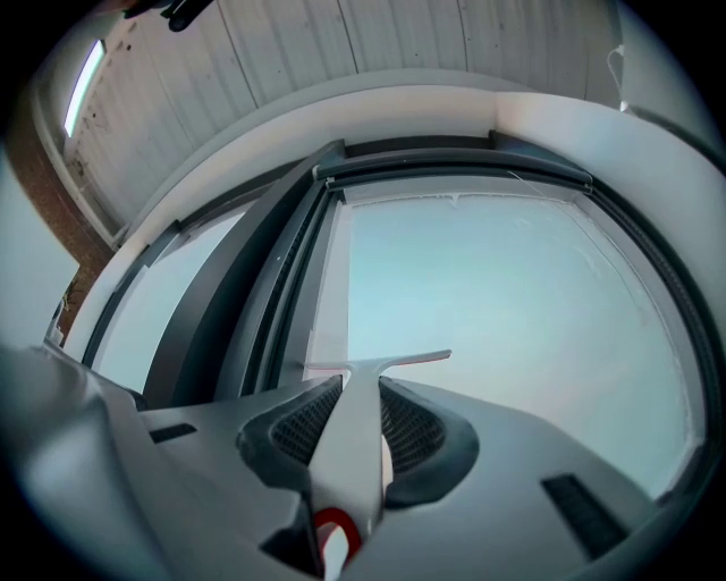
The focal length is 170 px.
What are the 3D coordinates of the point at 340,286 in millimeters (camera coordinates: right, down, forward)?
(-31, -12, 263)

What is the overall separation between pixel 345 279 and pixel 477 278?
0.200 m

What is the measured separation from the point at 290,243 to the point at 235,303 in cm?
10.0

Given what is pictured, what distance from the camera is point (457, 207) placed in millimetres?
343

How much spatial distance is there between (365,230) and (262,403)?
0.337 meters

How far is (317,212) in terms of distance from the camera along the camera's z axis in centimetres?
28.8

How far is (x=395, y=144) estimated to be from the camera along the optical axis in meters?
0.776

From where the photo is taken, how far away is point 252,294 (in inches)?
6.40

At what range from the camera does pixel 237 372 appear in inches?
4.49

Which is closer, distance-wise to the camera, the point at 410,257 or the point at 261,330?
the point at 261,330

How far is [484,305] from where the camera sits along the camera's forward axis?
0.198 meters

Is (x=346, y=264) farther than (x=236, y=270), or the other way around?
(x=346, y=264)

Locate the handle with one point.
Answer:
[348,448]

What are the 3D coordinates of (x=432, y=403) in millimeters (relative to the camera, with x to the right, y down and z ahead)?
(33, 50, 68)

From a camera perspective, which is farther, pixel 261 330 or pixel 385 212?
pixel 385 212

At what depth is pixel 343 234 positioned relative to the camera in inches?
13.65

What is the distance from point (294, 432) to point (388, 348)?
146mm

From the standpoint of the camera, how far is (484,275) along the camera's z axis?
0.736 ft
